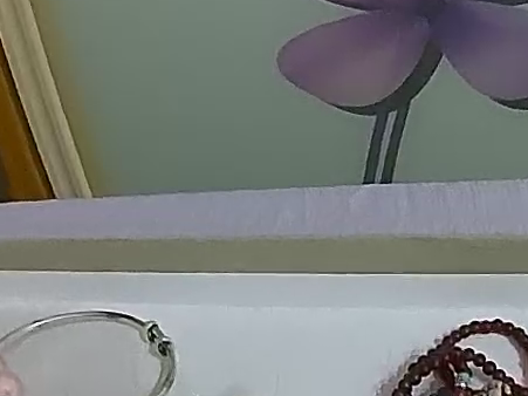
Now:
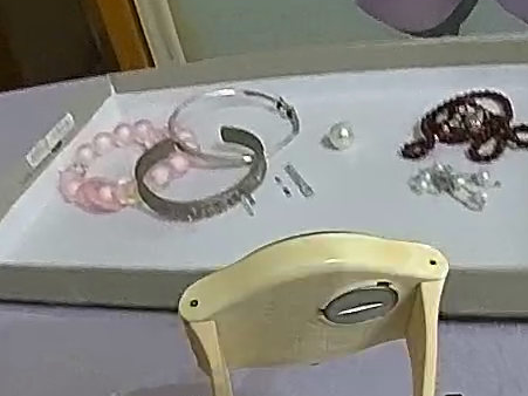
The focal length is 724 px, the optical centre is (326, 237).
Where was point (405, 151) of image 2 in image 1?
out of view
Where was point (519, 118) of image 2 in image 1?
out of view
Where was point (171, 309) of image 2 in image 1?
out of view
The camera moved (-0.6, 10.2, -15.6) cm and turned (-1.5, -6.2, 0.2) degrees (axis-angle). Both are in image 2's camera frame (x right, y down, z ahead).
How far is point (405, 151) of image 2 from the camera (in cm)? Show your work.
Match in image 1: out of view, so can't triangulate
Estimated depth ≈ 35.3 cm
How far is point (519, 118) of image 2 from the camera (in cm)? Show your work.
Match in image 1: out of view, so can't triangulate
Estimated depth ≈ 36.0 cm
